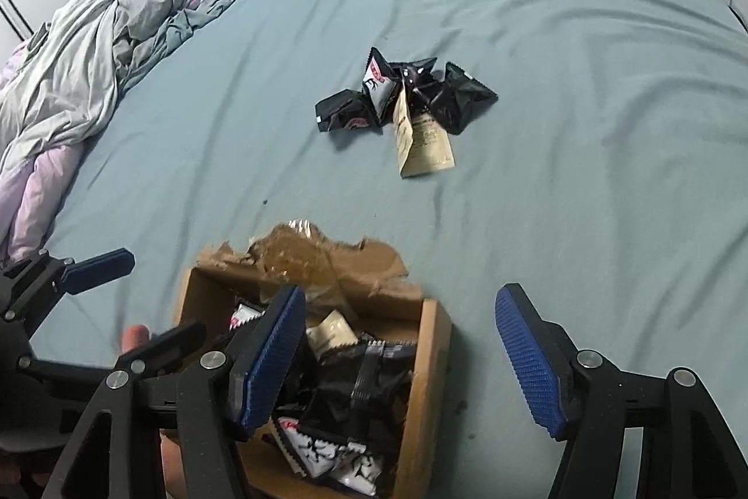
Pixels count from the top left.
(1) Tell me: the cardboard box near (389, 313) or the black snack packet near (347, 109), which is nearer the camera? Answer in a sentence.
Solution: The cardboard box is nearer the lens.
(2) Would you mind estimating how wide the black snack packet near (347, 109) is? (Unit: millimeters) Answer in a sentence.
Solution: That'd be about 54 millimeters.
(3) From the cardboard box near (389, 313), how far is the blue sheet near (636, 177)? (Unit: millimeters) Tell me briefly.
Solution: About 222 millimeters apart.
